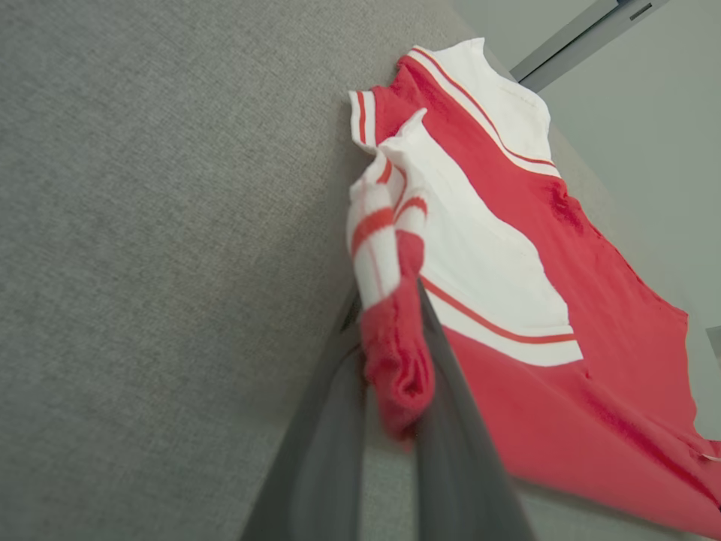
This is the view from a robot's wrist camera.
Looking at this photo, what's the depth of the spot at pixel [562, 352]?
Roughly 23 centimetres
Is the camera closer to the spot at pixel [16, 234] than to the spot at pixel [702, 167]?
Yes
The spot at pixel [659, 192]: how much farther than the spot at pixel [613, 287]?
Roughly 49 centimetres
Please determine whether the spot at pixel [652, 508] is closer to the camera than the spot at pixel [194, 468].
No
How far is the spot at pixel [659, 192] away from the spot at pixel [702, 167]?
Roughly 9 centimetres
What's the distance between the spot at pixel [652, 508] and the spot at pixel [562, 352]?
Roughly 15 centimetres
